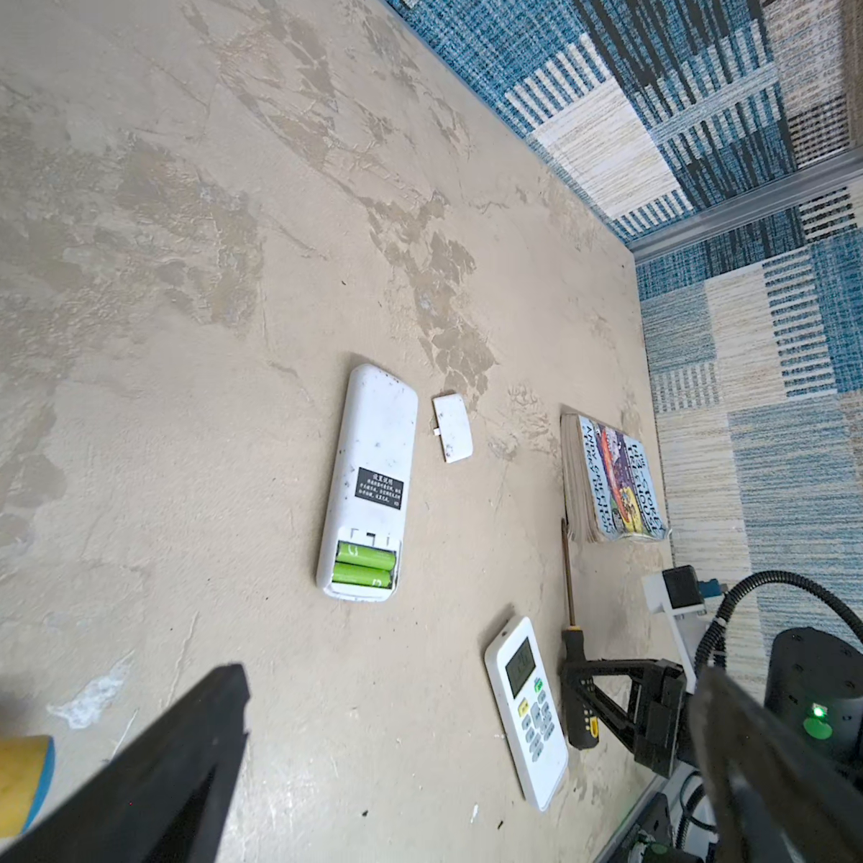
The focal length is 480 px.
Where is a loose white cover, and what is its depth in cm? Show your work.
Position in the image: (452, 426)
Edges: (445, 395), (459, 460)
Size in pixels = sqrt((459 - 445)**2 + (460 - 395)**2) = 66 px
True size ~ 5.0 cm
Distance from the camera = focal length * true size / size in pixels = 480 * 5.0 / 66 = 36.4 cm
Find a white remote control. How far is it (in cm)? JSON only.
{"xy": [367, 482], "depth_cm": 29.2}
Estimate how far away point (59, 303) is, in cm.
20.4
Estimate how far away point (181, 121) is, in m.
0.258
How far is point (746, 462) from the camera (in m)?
0.749
